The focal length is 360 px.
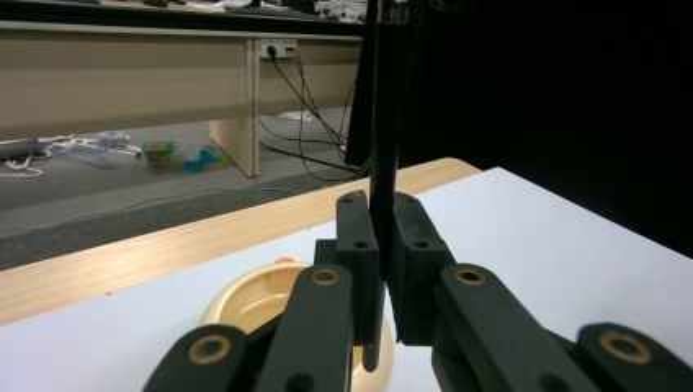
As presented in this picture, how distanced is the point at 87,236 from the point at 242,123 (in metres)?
0.770

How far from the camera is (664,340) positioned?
0.328 metres

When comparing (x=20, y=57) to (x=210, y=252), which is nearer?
(x=210, y=252)

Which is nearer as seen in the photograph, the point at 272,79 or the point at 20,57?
the point at 20,57

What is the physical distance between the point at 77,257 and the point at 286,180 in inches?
58.19

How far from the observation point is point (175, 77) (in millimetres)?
1374

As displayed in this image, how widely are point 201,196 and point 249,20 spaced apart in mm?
905

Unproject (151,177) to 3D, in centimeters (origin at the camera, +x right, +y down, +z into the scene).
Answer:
(-95.3, -9.4, 172.2)

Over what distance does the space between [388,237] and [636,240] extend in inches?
20.63

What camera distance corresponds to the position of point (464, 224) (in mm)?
459

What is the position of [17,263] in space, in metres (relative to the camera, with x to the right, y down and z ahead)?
(-1.088, 0.223, 1.164)

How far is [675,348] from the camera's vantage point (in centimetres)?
32.0

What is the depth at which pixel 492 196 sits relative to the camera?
529 millimetres

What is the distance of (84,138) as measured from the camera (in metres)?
1.993

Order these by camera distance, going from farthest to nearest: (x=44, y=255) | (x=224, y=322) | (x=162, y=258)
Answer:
(x=44, y=255)
(x=162, y=258)
(x=224, y=322)

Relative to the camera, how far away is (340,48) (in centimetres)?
167.6

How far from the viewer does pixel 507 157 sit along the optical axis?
1072 millimetres
